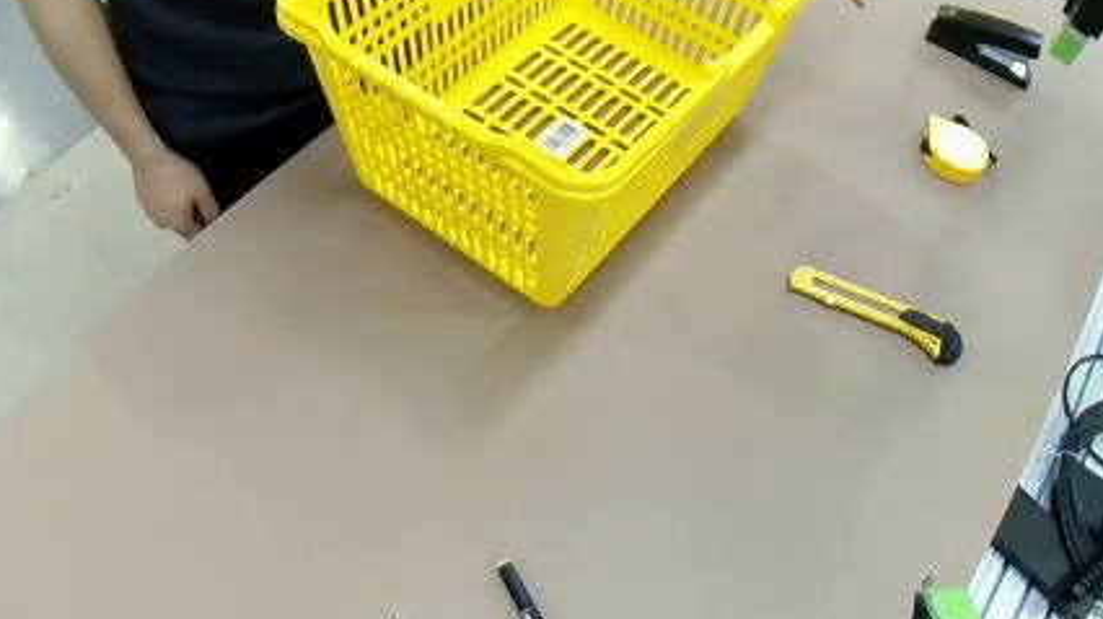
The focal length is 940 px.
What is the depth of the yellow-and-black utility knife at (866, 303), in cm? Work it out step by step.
Physical size ≈ 14.3 cm
Endpoints: (796, 269), (961, 351)
Apparent size = √((961 − 796)² + (351 − 269)²) = 184 px
Distance from the camera = focal length × physical size ÷ apparent size = 940 × 14.3 ÷ 184 = 73.1 cm
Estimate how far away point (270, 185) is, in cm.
68.7
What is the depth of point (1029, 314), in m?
0.731
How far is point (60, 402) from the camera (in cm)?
57.6
